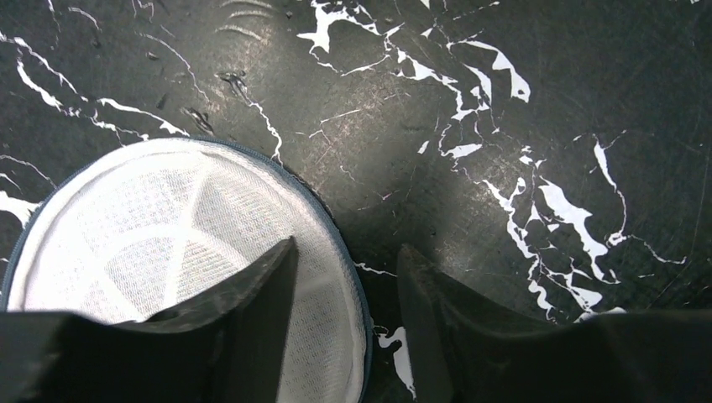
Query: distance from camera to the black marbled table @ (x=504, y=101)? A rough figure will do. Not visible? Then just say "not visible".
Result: Approximately 145 millimeters.
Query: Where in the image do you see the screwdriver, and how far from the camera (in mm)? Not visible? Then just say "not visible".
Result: not visible
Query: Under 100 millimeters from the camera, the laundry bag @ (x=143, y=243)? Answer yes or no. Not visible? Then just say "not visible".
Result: No.
